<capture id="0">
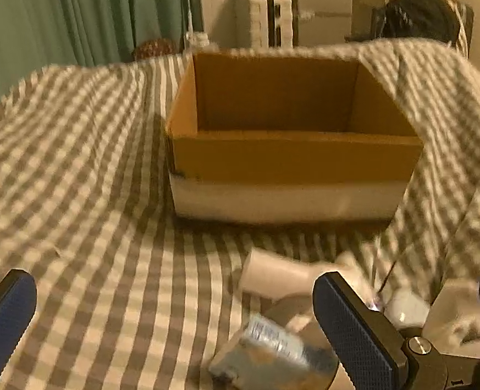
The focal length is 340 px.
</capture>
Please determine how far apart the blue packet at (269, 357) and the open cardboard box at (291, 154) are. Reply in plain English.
Just about 14.8 cm.
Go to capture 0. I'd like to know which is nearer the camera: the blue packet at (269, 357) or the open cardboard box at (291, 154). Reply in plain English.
Should be the blue packet.
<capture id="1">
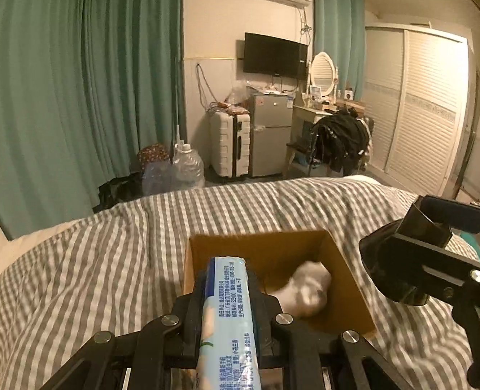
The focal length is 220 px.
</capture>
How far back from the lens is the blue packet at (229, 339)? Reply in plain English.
About 6.7 cm from the camera.
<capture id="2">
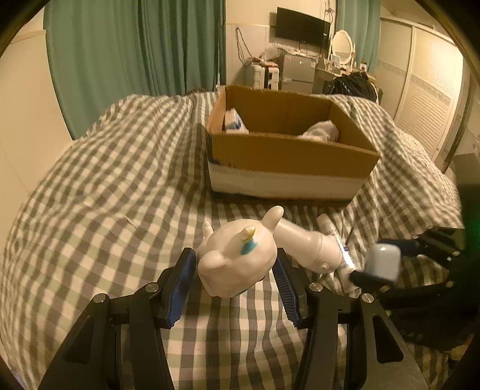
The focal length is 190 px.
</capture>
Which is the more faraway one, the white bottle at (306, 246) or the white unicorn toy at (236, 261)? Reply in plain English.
The white bottle is deeper.
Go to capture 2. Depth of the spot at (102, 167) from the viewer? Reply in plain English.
Looks like 17.0 cm.
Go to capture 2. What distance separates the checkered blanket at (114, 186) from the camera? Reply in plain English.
It's about 16.8 cm away.
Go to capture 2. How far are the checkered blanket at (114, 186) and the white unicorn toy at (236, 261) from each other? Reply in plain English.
It comes to 16.1 cm.
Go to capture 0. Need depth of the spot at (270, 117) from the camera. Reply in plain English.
Depth: 41.7 cm.
